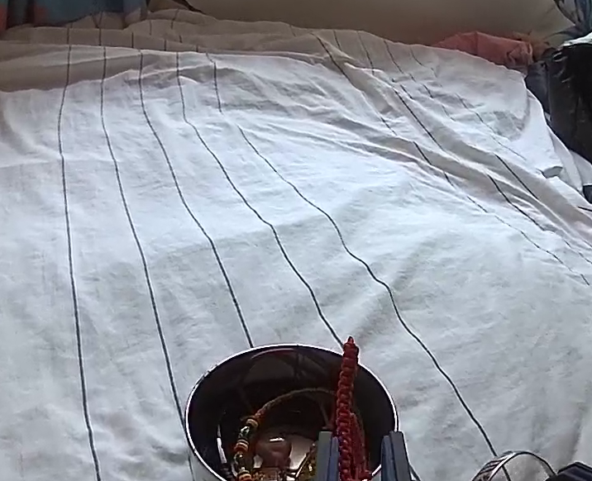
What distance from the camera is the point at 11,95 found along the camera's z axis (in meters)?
0.607

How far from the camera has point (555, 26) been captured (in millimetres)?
1219

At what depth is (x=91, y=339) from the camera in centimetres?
29.1

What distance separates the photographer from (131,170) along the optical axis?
491 millimetres

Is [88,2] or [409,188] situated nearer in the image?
[409,188]

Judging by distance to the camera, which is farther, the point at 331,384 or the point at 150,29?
the point at 150,29

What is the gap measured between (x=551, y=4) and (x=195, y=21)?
3.223 ft

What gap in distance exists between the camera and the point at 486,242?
469 mm

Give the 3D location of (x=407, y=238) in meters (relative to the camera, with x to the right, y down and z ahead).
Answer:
(0.097, -0.003, 0.443)

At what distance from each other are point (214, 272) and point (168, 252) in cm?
4.2

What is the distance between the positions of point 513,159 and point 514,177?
43 mm

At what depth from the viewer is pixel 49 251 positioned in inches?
13.68

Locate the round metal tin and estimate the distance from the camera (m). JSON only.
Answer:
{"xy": [212, 476], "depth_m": 0.191}

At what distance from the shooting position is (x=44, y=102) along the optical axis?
604mm

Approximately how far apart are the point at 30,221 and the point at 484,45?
3.526 ft

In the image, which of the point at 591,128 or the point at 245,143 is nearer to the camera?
the point at 245,143

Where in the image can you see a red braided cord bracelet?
(346,398)

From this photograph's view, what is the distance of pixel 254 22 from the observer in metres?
0.943

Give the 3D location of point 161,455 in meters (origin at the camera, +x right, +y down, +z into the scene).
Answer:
(-0.070, 0.106, 0.236)
